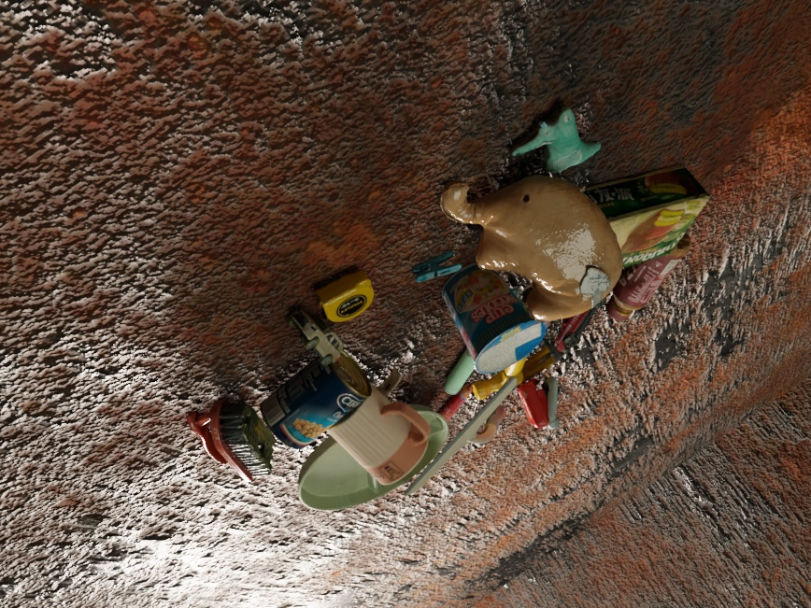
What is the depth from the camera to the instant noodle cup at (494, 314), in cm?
102.8
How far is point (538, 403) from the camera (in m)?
1.337
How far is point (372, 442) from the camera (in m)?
1.008
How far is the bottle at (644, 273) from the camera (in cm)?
127.4
